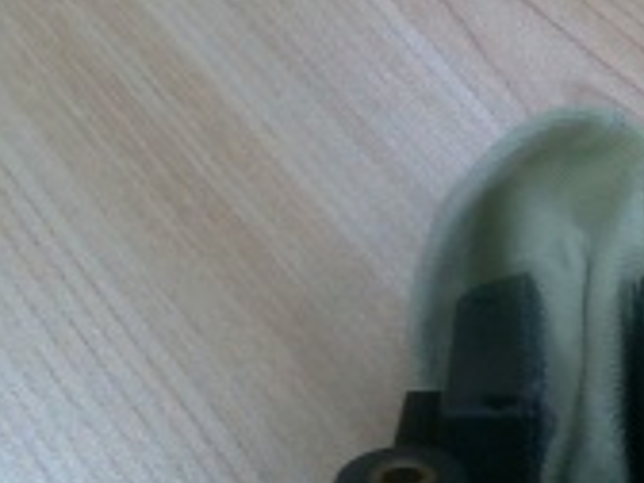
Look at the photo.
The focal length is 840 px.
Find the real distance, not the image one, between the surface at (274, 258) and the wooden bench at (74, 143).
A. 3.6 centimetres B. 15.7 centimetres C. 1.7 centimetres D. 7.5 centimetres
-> A
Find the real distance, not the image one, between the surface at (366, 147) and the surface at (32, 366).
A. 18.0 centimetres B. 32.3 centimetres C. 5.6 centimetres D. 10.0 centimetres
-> C
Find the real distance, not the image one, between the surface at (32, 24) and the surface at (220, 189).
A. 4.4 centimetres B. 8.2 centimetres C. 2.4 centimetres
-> A
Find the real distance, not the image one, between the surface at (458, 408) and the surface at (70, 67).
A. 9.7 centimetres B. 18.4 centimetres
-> A
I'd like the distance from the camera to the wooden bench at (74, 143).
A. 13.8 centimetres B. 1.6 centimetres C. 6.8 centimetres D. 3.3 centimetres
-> A
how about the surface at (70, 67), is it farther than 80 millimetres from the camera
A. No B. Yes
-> B
